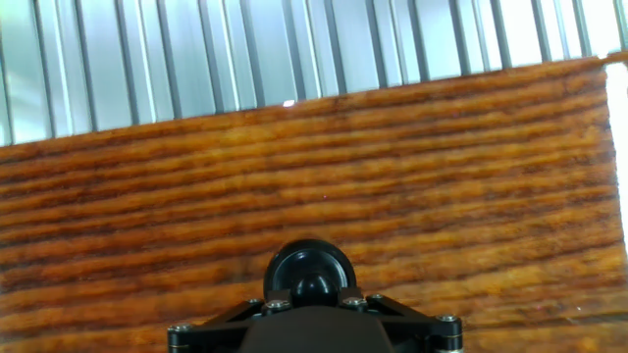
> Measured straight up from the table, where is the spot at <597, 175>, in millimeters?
0 millimeters
